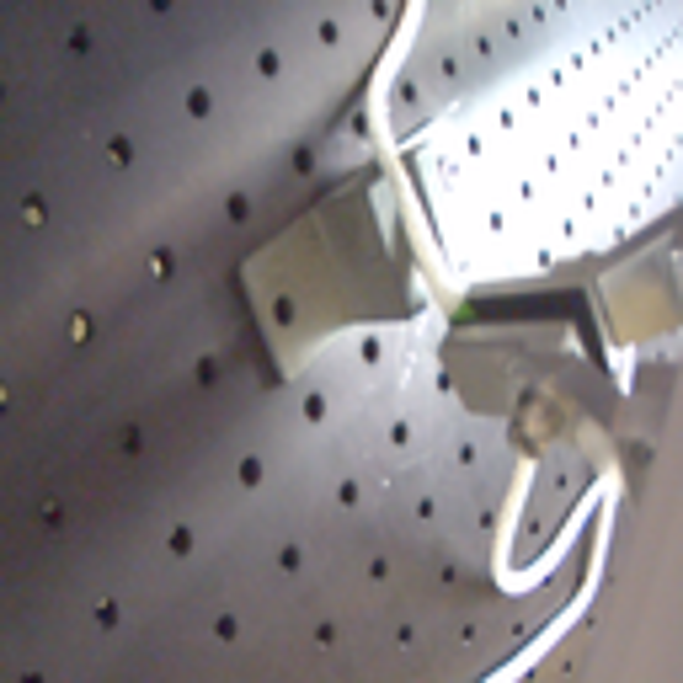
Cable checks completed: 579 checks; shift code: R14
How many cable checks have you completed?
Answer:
579 checks
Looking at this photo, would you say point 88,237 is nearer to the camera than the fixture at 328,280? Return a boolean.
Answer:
true
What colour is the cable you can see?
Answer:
white
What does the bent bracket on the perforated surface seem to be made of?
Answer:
metal
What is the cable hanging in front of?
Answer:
a panel full of small holes
